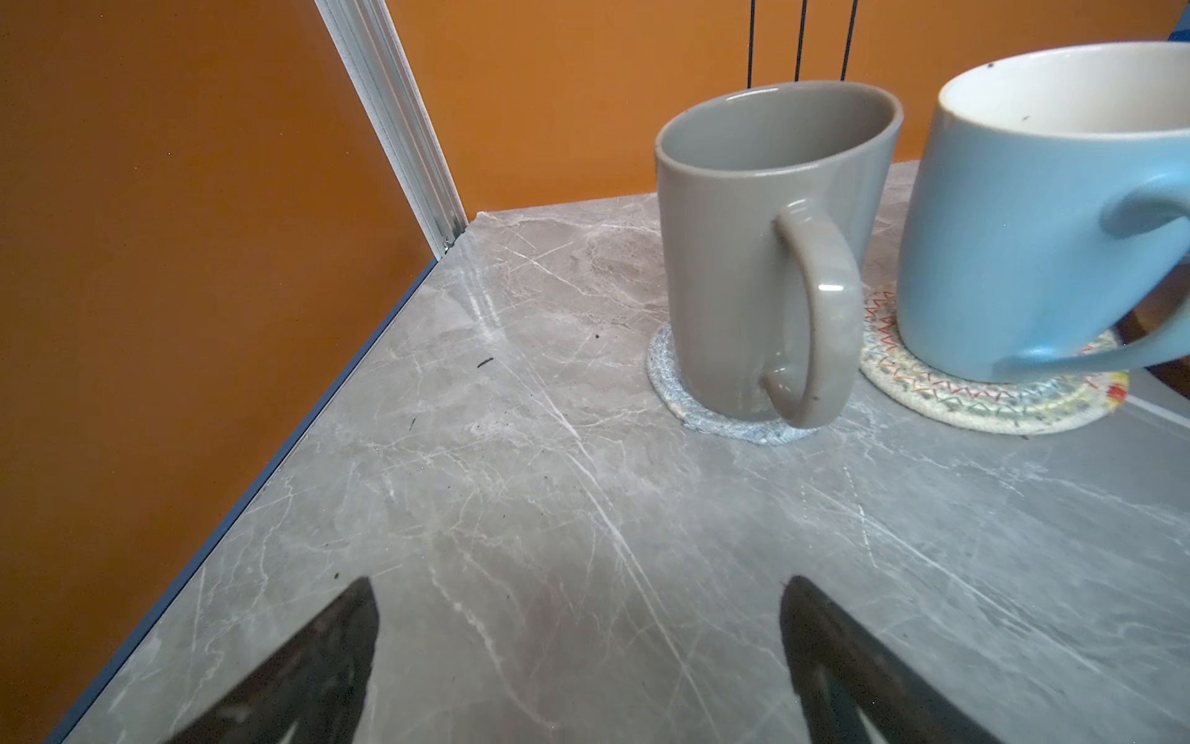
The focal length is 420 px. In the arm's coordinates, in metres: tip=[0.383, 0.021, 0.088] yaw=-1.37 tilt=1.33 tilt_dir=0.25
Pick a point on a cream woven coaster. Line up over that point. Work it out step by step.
Cream woven coaster: pixel (965, 407)
Going straight down, the gripper lands at: (618, 701)
Gap right in the image ~ 0.162 m
Gap up in the image ~ 0.087 m
Image right, in the arm's axes = (cos(yaw), sin(yaw)) = (cos(-1.37), sin(-1.37)) = (0.199, -0.980)
Image up, in the arm's axes = (-sin(yaw), cos(yaw)) = (0.980, 0.199)
Move = gap right * image right + gap up * image up = 0.162 * (0.199, -0.980) + 0.087 * (0.980, 0.199) = (0.117, -0.141) m
New position = tip + move = (0.383, 0.021) + (0.117, -0.141) = (0.500, -0.120) m
Distance to move = sqrt(0.117**2 + (-0.141)**2) = 0.183 m
Already lined up (within 0.02 m)? 0.183 >= 0.02, so no
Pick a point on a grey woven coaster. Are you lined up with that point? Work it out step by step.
Grey woven coaster: pixel (670, 380)
Going straight down, the gripper lands at: (618, 701)
Gap right in the image ~ 0.042 m
Gap up in the image ~ 0.135 m
Image right, in the arm's axes = (cos(yaw), sin(yaw)) = (cos(-1.37), sin(-1.37)) = (0.199, -0.980)
Image up, in the arm's axes = (-sin(yaw), cos(yaw)) = (0.980, 0.199)
Move = gap right * image right + gap up * image up = 0.042 * (0.199, -0.980) + 0.135 * (0.980, 0.199) = (0.141, -0.014) m
New position = tip + move = (0.383, 0.021) + (0.141, -0.014) = (0.524, 0.007) m
Distance to move = sqrt(0.141**2 + (-0.014)**2) = 0.142 m
Lined up (within 0.02 m)? 0.142 >= 0.02, so no
